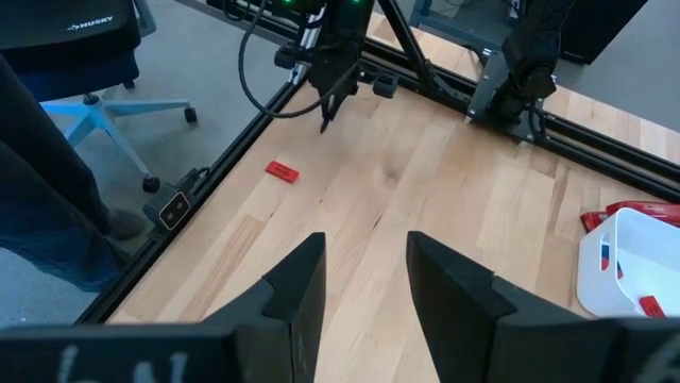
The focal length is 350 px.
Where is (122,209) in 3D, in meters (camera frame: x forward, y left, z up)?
(1.324, 0.839, -0.072)

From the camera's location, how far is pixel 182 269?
17.63 inches

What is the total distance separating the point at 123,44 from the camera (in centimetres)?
97.9

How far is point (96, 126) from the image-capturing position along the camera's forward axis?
1380 millimetres

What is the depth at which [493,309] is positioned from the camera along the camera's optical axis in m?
0.06

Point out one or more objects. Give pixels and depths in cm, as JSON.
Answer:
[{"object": "red eraser", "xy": [283, 171], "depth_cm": 53.5}]

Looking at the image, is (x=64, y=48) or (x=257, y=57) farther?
(x=257, y=57)

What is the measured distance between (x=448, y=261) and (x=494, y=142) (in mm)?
600

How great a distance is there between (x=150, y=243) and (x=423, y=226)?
38.2 centimetres

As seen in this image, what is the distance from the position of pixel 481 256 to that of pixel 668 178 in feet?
1.35

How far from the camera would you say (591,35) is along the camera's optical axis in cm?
195.6

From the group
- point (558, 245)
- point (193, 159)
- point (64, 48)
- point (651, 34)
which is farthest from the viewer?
point (651, 34)

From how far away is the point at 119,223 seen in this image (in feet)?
4.06

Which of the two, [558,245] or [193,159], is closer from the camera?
[558,245]

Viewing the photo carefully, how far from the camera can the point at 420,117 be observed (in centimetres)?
63.3

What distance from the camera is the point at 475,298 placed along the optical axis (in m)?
0.07

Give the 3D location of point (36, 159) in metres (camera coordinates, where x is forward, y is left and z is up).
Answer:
(0.836, 0.744, 0.077)

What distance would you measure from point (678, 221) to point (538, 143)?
0.23 metres
